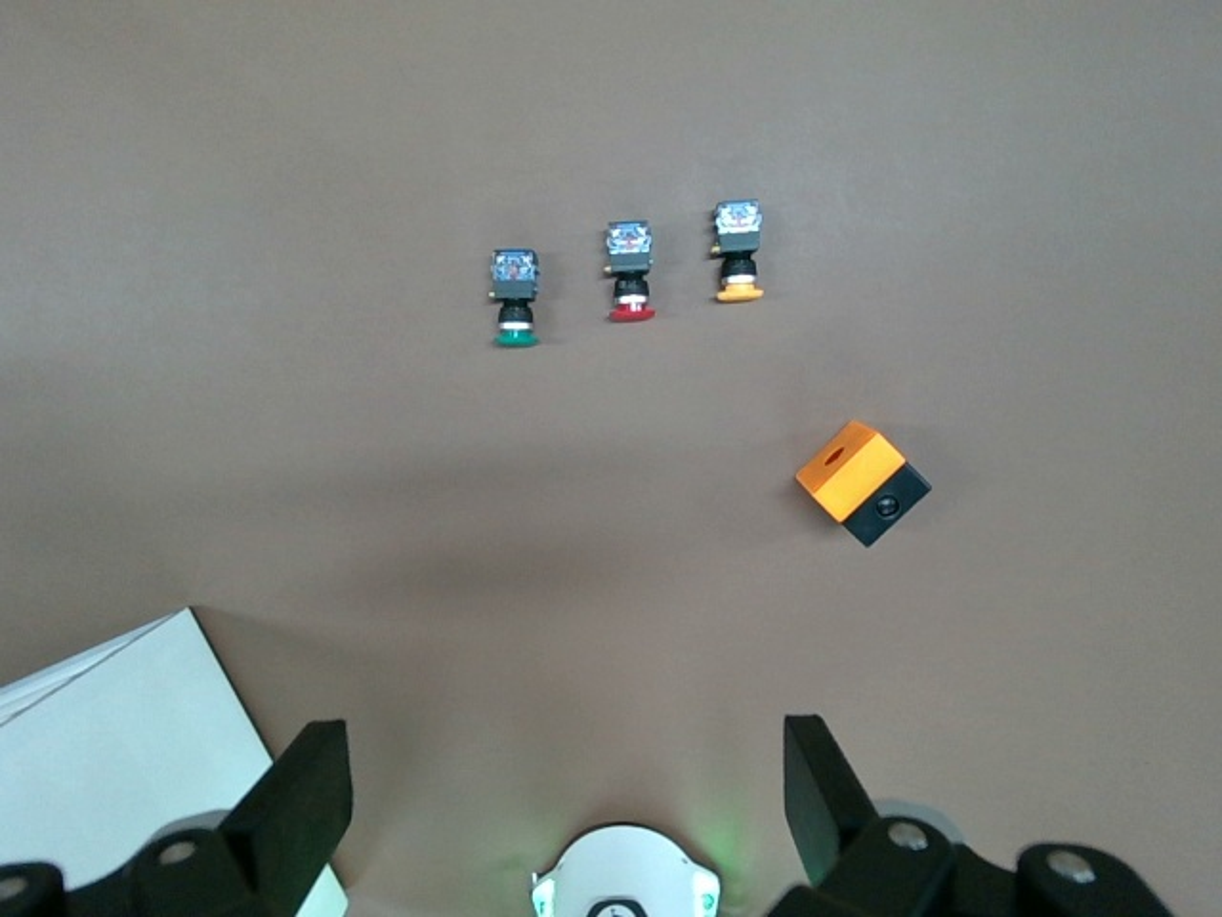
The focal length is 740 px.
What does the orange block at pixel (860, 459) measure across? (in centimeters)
7.1 cm

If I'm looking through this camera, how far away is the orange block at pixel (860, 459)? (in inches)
22.9 in

